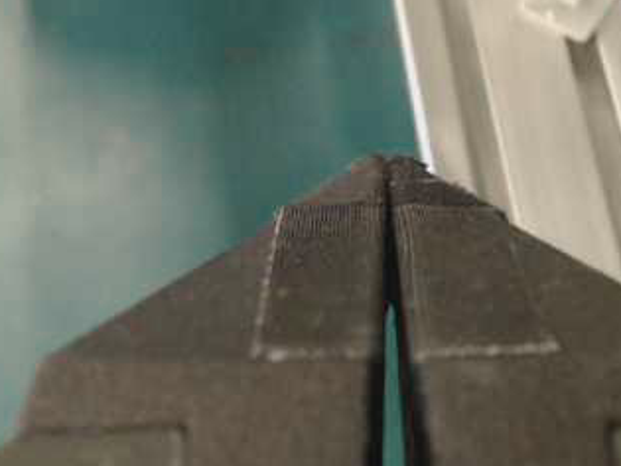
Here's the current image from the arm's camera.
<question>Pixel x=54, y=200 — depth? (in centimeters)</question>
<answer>It's roughly 35.2cm from the lens.</answer>
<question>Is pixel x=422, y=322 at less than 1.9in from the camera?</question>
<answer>No</answer>
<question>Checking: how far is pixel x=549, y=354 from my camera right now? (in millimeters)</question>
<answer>Approximately 95mm.</answer>
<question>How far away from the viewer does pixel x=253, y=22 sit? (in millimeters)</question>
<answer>Its depth is about 368mm.</answer>
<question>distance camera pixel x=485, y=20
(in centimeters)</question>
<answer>Close to 33.5cm.</answer>
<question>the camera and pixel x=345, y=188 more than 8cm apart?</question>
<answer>Yes</answer>
